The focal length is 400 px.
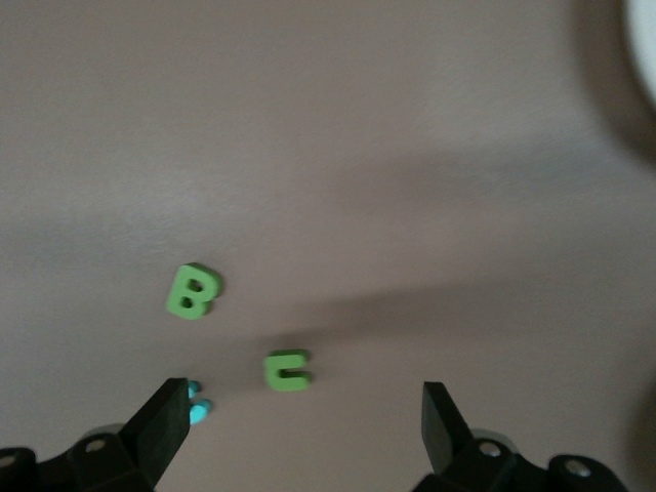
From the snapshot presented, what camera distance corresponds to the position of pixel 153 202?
240 mm

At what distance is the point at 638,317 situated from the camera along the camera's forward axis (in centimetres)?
24.3

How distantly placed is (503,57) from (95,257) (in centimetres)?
27.1

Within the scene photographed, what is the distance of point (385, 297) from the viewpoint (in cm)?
24.5

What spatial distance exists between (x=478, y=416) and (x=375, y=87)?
0.214 metres

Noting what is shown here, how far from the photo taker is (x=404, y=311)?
0.806 ft

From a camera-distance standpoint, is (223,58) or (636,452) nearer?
(223,58)

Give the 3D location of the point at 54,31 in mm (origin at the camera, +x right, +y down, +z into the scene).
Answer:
(-160, -127, 228)

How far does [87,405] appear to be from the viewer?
25.9 centimetres

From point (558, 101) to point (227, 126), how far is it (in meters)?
0.193

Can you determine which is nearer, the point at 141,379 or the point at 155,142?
the point at 155,142

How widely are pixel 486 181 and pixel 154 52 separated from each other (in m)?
0.208

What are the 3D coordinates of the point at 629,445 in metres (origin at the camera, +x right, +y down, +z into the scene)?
(0.192, 0.125, 0.254)

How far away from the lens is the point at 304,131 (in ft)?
0.764

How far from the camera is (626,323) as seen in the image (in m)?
0.244

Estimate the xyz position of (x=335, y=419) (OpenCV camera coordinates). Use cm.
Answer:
(0.3, 11.0, 25.6)

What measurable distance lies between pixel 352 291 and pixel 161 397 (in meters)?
0.132

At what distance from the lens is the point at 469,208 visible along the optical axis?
23.7cm

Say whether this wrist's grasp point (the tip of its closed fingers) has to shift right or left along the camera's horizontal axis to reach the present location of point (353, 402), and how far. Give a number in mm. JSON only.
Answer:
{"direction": "right", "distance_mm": 24}

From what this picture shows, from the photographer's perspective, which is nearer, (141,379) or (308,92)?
(308,92)

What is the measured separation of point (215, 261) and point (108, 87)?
0.394 feet

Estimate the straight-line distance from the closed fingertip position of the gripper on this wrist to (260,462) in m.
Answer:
0.130

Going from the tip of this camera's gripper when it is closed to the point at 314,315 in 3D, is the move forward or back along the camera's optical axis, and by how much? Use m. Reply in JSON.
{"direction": "forward", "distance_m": 0.083}

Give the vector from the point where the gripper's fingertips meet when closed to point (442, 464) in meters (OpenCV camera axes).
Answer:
(0.045, 0.004, -0.043)

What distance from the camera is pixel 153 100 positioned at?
0.232 meters
